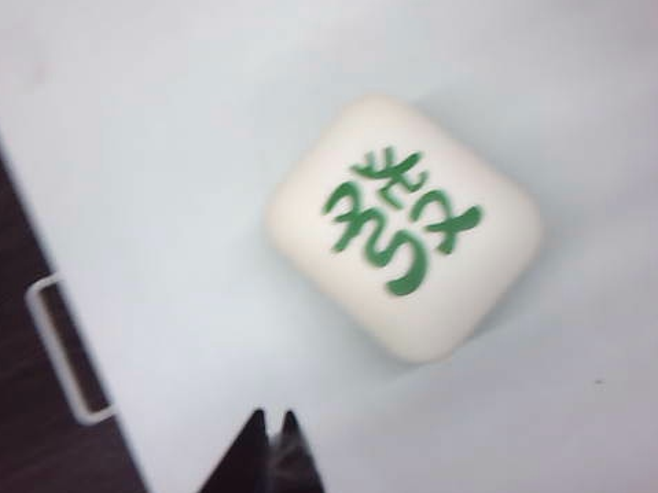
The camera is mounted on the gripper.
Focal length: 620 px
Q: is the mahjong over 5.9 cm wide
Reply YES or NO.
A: YES
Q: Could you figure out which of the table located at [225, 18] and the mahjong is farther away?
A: table
